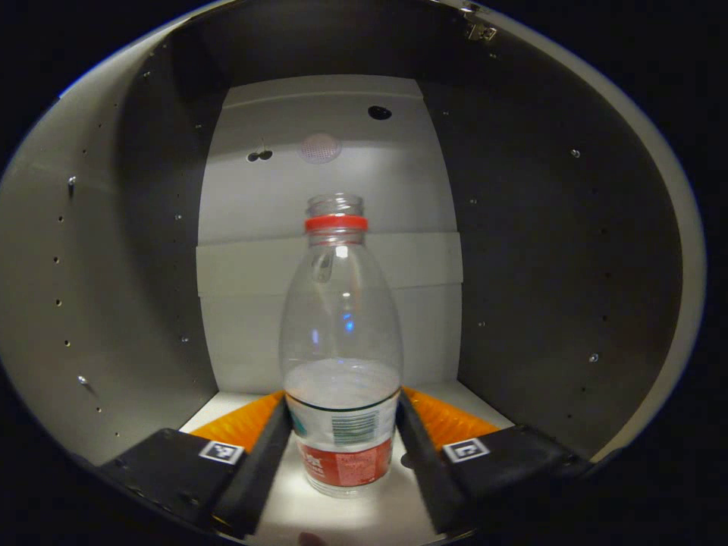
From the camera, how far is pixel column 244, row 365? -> ~280 millimetres
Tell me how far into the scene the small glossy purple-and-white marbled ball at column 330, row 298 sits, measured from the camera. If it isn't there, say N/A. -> N/A
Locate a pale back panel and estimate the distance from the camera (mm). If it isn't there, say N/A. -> column 328, row 174, 302 millimetres
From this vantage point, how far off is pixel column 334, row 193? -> ~302 millimetres
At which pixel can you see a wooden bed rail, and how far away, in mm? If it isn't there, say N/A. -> N/A
